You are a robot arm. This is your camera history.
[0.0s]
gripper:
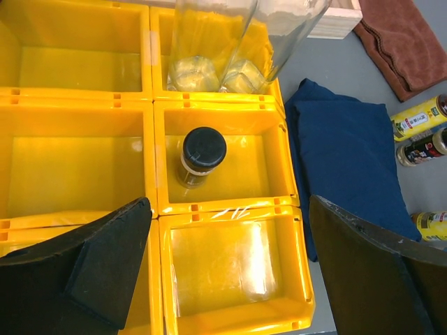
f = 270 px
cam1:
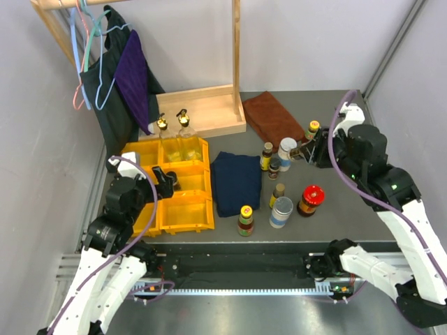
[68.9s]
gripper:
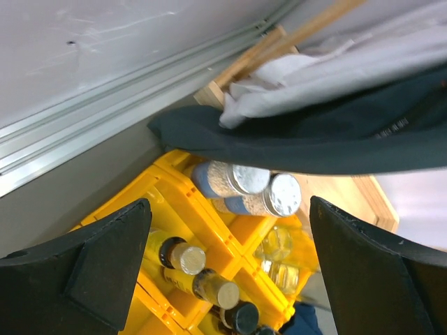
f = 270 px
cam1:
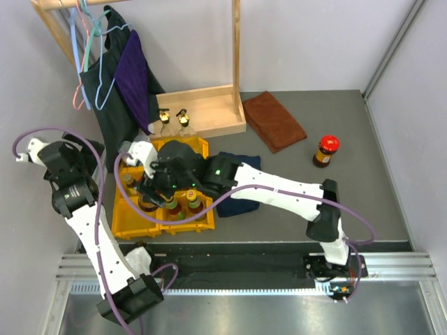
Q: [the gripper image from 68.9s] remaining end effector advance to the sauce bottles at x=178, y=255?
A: around 2.6 cm
